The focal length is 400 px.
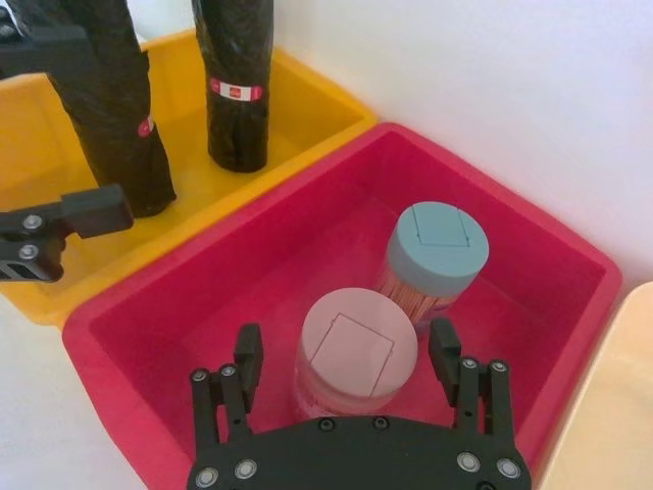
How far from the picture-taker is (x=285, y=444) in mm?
103

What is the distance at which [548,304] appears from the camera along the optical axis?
261 millimetres

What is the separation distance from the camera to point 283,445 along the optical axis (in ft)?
0.338

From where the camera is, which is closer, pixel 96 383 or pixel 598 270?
pixel 96 383

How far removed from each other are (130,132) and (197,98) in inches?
5.29

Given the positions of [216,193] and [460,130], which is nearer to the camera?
[460,130]

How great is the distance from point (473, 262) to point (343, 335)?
0.079 meters

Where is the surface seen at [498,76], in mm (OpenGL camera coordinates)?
(101, 101, -237)

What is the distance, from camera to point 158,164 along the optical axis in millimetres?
259

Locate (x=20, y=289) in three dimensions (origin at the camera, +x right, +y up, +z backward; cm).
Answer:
(-13.5, -1.9, -17.3)

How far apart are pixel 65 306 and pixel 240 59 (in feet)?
0.558

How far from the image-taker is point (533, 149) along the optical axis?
24.7 cm

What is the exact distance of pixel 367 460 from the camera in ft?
0.320

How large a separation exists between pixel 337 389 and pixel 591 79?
205 mm

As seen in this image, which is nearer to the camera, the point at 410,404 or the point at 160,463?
the point at 160,463

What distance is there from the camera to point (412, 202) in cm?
29.8

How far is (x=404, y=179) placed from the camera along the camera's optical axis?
0.955ft
